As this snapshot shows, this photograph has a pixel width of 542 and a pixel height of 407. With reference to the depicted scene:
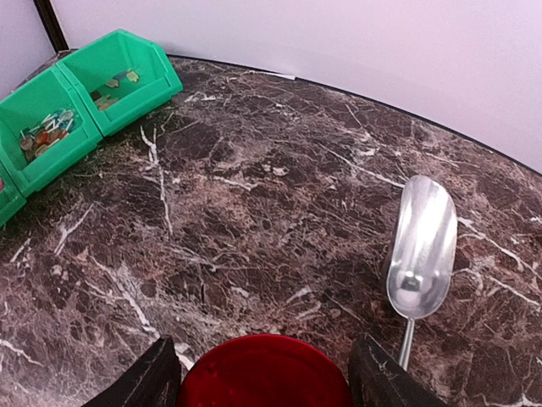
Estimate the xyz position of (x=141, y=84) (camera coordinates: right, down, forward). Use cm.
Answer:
(-19.1, -18.7, 40.1)

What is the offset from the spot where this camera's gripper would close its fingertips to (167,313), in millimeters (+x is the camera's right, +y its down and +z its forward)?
(-80, 39, 129)

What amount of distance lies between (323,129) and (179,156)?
0.171 metres

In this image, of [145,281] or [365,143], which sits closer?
[145,281]

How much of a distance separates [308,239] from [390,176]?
0.122 m

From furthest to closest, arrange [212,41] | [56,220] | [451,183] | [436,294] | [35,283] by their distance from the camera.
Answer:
[212,41]
[451,183]
[56,220]
[35,283]
[436,294]

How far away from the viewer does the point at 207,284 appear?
0.777 ft

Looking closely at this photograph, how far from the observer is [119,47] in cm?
38.6

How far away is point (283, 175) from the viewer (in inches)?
11.72

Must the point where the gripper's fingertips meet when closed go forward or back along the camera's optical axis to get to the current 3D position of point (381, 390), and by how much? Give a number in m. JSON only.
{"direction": "back", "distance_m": 0.029}

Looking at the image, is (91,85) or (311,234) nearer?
(311,234)

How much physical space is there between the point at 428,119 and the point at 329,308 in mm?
309

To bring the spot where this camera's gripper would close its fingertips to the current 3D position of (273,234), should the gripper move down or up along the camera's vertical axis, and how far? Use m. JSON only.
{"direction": "up", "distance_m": 0.024}

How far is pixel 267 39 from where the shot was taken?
392 millimetres

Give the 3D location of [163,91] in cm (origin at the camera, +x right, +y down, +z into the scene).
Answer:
(-12.6, -14.1, 33.3)

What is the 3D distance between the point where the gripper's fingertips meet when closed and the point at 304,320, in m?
0.136

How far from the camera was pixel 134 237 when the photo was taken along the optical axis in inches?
10.27

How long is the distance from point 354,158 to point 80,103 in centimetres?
32.3

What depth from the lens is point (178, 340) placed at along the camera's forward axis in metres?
0.210

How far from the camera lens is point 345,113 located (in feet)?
1.156

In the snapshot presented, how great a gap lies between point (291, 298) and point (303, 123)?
0.687 feet

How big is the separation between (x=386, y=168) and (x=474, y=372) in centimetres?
23.1

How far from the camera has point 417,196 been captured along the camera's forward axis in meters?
0.208

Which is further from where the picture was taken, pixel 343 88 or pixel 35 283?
pixel 343 88

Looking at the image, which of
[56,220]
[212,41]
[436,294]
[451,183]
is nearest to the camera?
[436,294]

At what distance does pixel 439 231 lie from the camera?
0.198m

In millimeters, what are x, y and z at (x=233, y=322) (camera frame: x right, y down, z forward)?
(-24, 95, 219)
